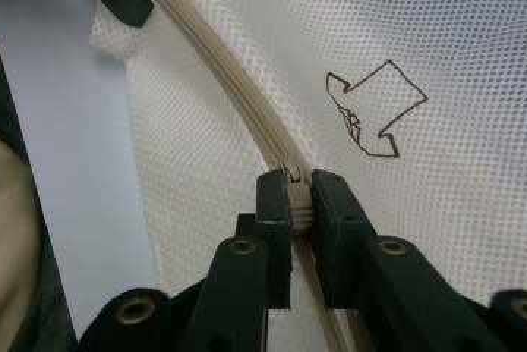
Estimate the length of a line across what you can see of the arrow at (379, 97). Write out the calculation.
True size ≈ 4.9 cm
Edge pixels: (349, 128), (404, 73)
Size in pixels = √((404 − 349)² + (128 − 73)²) = 78 px
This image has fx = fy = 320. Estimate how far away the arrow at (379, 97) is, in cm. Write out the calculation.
Depth = focal length × true size / size in pixels = 320 × 4.9 / 78 = 20.1 cm
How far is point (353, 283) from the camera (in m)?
0.07
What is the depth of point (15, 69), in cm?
21.7
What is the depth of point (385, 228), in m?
0.17
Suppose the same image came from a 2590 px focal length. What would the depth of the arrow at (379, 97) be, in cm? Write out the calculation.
Depth = focal length × true size / size in pixels = 2590 × 4.9 / 78 = 162.7 cm
